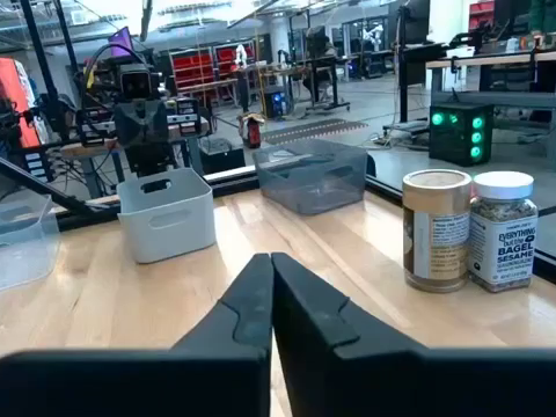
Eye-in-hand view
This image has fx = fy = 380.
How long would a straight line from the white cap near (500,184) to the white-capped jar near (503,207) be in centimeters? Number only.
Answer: 2
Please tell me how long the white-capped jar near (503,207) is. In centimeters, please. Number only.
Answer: 11
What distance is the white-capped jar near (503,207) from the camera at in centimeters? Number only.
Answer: 33
